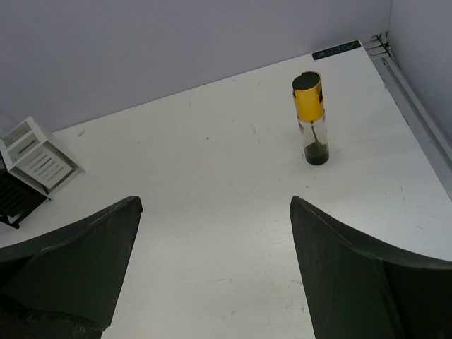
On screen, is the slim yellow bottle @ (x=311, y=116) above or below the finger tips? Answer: above
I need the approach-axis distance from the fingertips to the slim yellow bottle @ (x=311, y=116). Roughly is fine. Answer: approx. 10 inches
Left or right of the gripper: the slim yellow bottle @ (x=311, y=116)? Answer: right
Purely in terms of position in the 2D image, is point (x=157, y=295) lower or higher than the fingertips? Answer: lower
